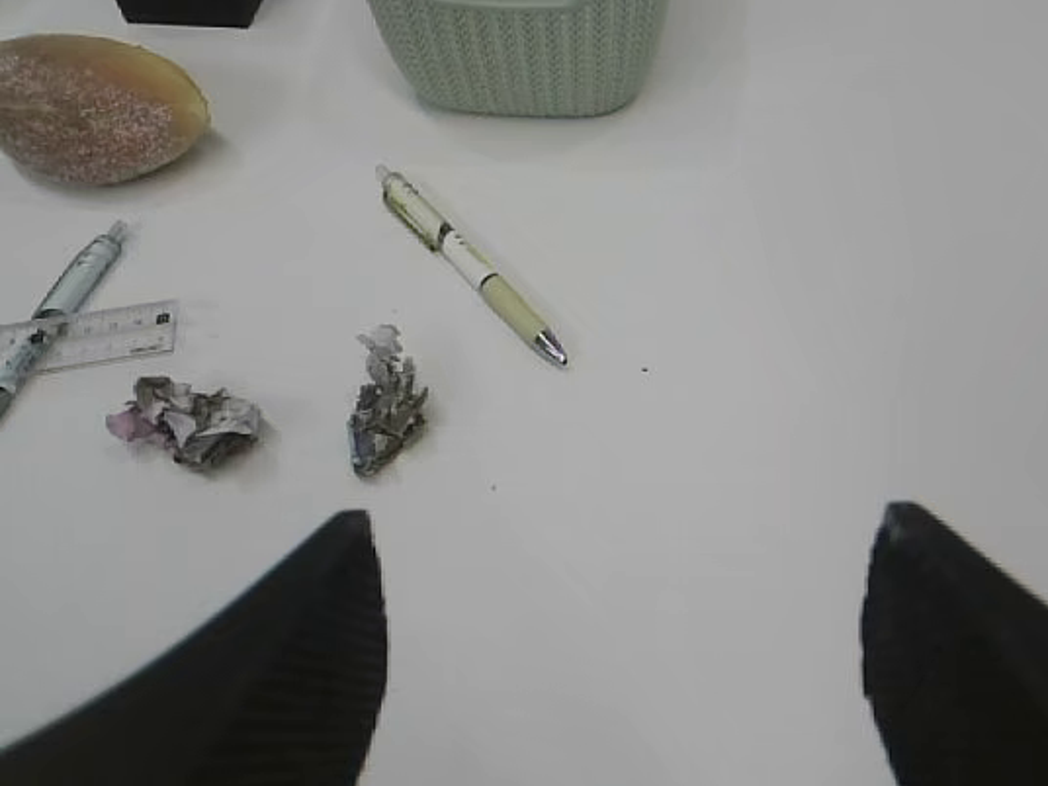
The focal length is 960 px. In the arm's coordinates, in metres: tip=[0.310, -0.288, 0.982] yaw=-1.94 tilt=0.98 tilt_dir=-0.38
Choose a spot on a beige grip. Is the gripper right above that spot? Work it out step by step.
Beige grip: pixel (505, 302)
Where the gripper would land: (601, 773)
Gap right in the picture ≈ -0.040 m
Gap up in the picture ≈ 0.184 m
Picture right, in the arm's axes = (cos(yaw), sin(yaw)) = (cos(-1.94), sin(-1.94)) = (-0.361, -0.933)
Picture up, in the arm's axes = (-sin(yaw), cos(yaw)) = (0.933, -0.361)
Move = gap right × picture right + gap up × picture up = -0.040 × (-0.361, -0.933) + 0.184 × (0.933, -0.361) = (0.186, -0.029) m
Goal = tip + move = (0.310, -0.288) + (0.186, -0.029) = (0.496, -0.317) m
Length of the move = √(0.186² + (-0.029)²) = 0.188 m
Lined up (within 0.02 m)? 0.188 ≥ 0.02, so no
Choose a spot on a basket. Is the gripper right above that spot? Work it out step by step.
Basket: pixel (515, 6)
Where the gripper would land: (601, 773)
Gap right in the picture ≈ -0.037 m
Gap up in the picture ≈ 0.302 m
Picture right, in the arm's axes = (cos(yaw), sin(yaw)) = (cos(-1.94), sin(-1.94)) = (-0.361, -0.933)
Picture up, in the arm's axes = (-sin(yaw), cos(yaw)) = (0.933, -0.361)
Move = gap right × picture right + gap up × picture up = -0.037 × (-0.361, -0.933) + 0.302 × (0.933, -0.361) = (0.295, -0.075) m
Goal = tip + move = (0.310, -0.288) + (0.295, -0.075) = (0.605, -0.363) m
Length of the move = √(0.295² + (-0.075)²) = 0.304 m
Lined up (within 0.02 m)? 0.304 ≥ 0.02, so no
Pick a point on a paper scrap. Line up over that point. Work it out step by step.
Paper scrap: pixel (202, 429)
Where the gripper would land: (601, 773)
Gap right in the picture ≈ -0.146 m
Gap up in the picture ≈ 0.118 m
Picture right, in the arm's axes = (cos(yaw), sin(yaw)) = (cos(-1.94), sin(-1.94)) = (-0.361, -0.933)
Picture up, in the arm's axes = (-sin(yaw), cos(yaw)) = (0.933, -0.361)
Move = gap right × picture right + gap up × picture up = -0.146 × (-0.361, -0.933) + 0.118 × (0.933, -0.361) = (0.163, 0.094) m
Goal = tip + move = (0.310, -0.288) + (0.163, 0.094) = (0.473, -0.194) m
Length of the move = √(0.163² + 0.094²) = 0.188 m
Lined up before moving (within 0.02 m)? 0.188 ≥ 0.02, so no
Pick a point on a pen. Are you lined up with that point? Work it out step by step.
Pen: pixel (401, 198)
Where the gripper would land: (601, 773)
Gap right in the picture ≈ -0.090 m
Gap up in the picture ≈ 0.245 m
Picture right, in the arm's axes = (cos(yaw), sin(yaw)) = (cos(-1.94), sin(-1.94)) = (-0.361, -0.933)
Picture up, in the arm's axes = (-sin(yaw), cos(yaw)) = (0.933, -0.361)
Move = gap right × picture right + gap up × picture up = -0.090 × (-0.361, -0.933) + 0.245 × (0.933, -0.361) = (0.261, -0.004) m
Goal = tip + move = (0.310, -0.288) + (0.261, -0.004) = (0.571, -0.292) m
Length of the move = √(0.261² + (-0.004)²) = 0.261 m
Lined up (within 0.02 m)? 0.261 ≥ 0.02, so no
